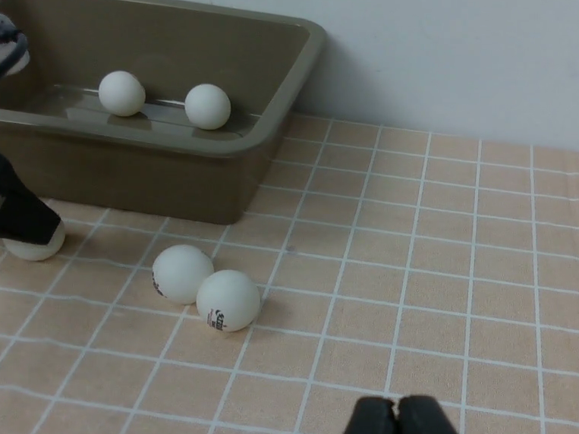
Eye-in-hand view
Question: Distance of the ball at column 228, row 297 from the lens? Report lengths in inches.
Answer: Its depth is about 17.1 inches.

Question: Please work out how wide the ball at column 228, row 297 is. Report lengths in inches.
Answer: 1.5 inches, roughly.

